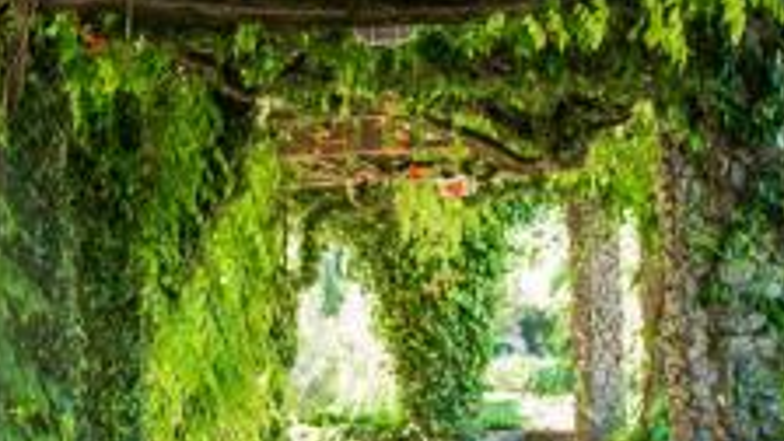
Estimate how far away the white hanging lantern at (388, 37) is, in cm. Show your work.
Endpoints: (352, 34), (416, 33)
Real size ~ 28.2 cm
Size in the image = sqrt((416 - 352)**2 + (34 - 33)**2) = 64 px
Focal length ~ 2230 px
Depth = focal length * real size / size in the image = 2230 * 28.2 / 64 = 982.6 cm
